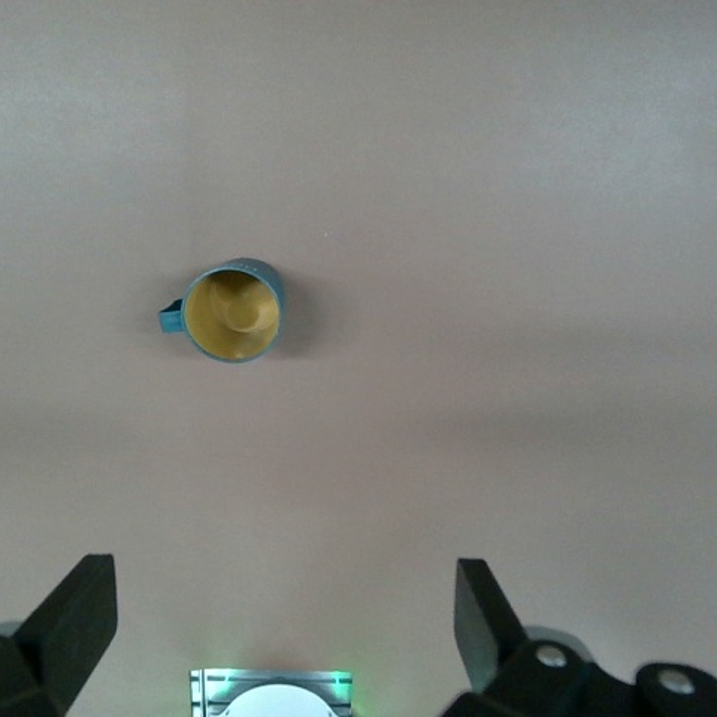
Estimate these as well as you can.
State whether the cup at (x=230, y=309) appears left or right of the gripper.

Left

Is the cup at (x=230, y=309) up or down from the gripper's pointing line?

Up

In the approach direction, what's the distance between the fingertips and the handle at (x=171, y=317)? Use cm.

Approximately 34.4 cm

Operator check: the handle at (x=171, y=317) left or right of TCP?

Left

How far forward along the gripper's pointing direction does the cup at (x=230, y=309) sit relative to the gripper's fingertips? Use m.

Approximately 0.413 m

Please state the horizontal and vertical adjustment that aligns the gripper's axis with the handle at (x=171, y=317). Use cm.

Left by 12.2 cm, then up by 5.8 cm

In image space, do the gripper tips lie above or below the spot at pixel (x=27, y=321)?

Below

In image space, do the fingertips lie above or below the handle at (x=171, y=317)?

Below

